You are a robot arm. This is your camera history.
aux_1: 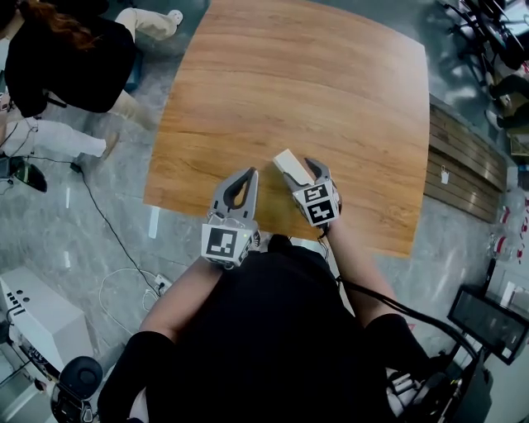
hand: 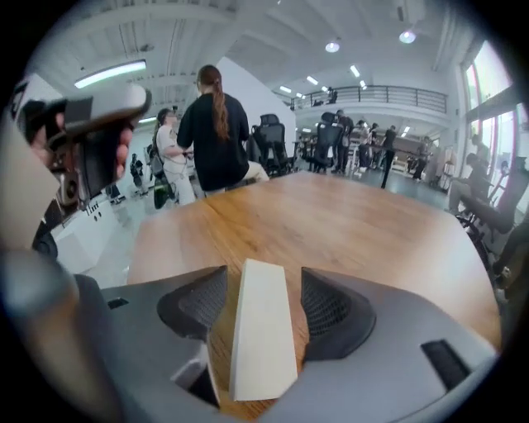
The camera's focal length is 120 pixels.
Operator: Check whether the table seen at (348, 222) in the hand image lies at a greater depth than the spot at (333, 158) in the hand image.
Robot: nope
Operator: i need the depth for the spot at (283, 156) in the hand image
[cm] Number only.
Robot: 182.7
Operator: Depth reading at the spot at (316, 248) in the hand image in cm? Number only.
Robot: 23.0
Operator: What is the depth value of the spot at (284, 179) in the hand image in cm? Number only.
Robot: 69.8
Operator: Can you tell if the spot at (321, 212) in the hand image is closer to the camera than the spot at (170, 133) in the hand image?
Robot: yep
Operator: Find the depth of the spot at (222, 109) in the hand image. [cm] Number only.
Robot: 62.5
